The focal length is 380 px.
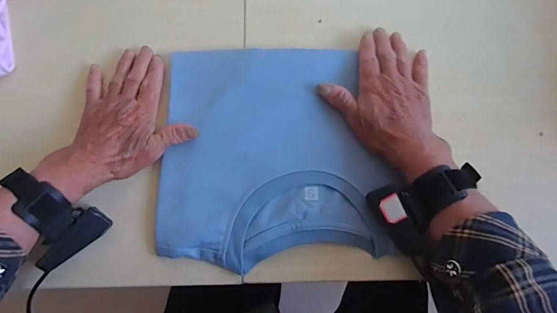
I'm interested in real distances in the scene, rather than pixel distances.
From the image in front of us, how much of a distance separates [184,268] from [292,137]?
0.176 metres

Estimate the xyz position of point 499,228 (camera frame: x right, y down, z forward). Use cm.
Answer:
(18.1, 5.9, 31.0)

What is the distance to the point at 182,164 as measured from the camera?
40.3cm

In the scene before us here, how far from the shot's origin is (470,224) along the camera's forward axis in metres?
0.318

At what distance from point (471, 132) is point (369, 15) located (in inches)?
7.54

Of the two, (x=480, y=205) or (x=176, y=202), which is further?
(x=176, y=202)

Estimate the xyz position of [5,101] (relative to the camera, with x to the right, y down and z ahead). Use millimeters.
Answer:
(-348, -70, 482)

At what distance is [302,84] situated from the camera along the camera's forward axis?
429 millimetres

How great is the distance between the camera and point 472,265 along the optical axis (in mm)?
307

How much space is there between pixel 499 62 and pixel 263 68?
0.949 ft

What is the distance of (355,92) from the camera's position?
0.421m

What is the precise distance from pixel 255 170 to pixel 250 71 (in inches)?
4.59

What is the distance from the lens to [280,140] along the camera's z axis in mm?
413

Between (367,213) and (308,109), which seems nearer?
(367,213)

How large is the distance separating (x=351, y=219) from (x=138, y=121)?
0.244 metres

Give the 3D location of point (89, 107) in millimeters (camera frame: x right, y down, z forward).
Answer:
(-207, -54, 415)

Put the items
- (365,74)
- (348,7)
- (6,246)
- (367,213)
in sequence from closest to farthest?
(6,246) < (367,213) < (365,74) < (348,7)

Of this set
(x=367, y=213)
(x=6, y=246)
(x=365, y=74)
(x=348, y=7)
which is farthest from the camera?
(x=348, y=7)

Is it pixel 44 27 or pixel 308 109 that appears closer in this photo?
pixel 308 109

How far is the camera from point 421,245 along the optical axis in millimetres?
359

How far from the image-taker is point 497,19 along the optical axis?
475 mm

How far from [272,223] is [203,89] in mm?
170

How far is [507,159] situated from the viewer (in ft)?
1.407
